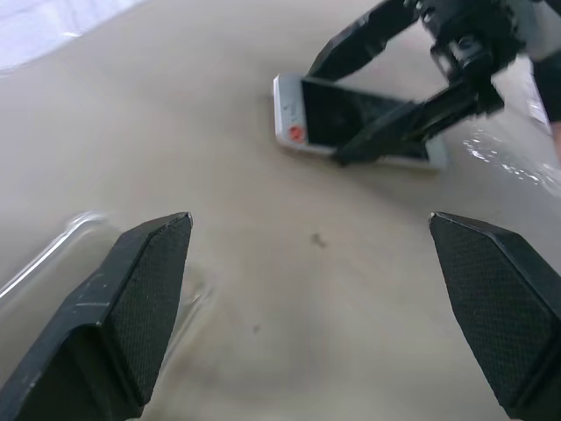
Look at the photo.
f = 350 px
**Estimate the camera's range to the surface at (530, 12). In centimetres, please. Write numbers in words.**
fifteen centimetres

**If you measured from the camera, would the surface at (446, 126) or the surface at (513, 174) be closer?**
the surface at (446, 126)

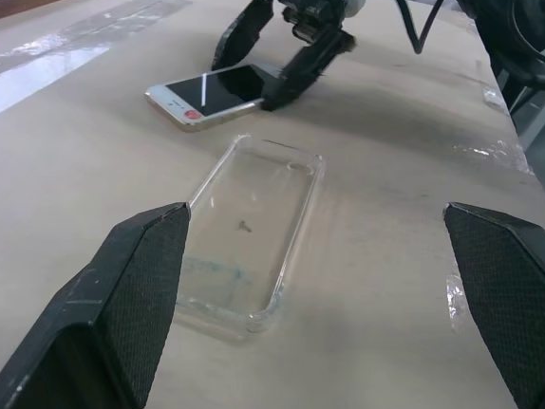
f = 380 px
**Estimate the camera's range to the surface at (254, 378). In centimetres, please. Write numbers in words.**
thirteen centimetres

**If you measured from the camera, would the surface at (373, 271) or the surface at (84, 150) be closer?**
the surface at (373, 271)

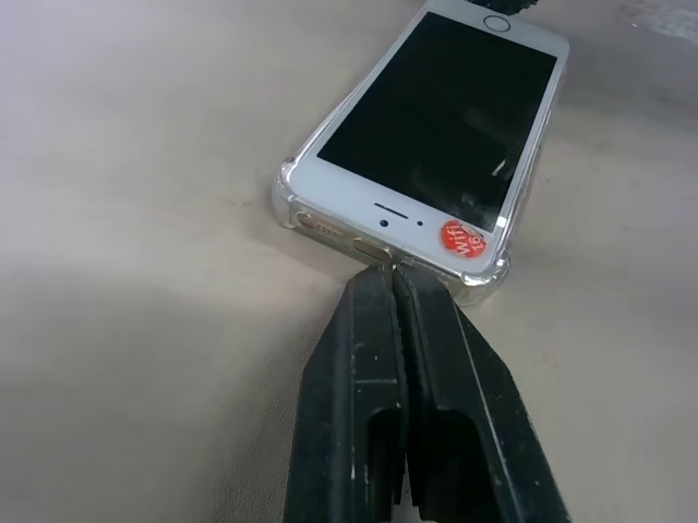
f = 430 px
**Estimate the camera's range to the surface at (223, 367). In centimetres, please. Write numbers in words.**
nine centimetres

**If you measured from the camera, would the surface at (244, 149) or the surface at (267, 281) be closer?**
the surface at (267, 281)

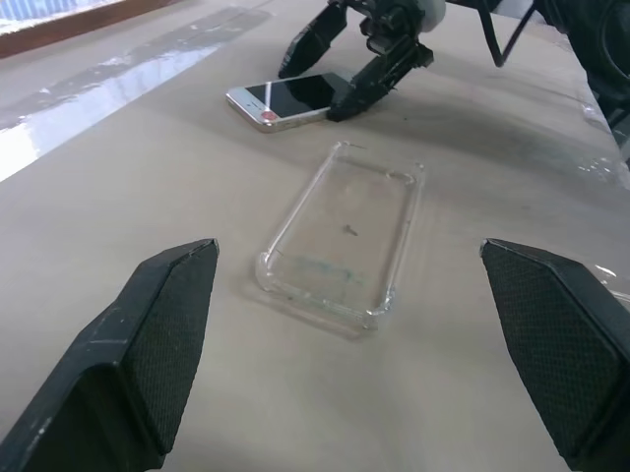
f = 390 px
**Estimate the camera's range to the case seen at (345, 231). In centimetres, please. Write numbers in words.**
nineteen centimetres

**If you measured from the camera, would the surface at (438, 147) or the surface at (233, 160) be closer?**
the surface at (233, 160)

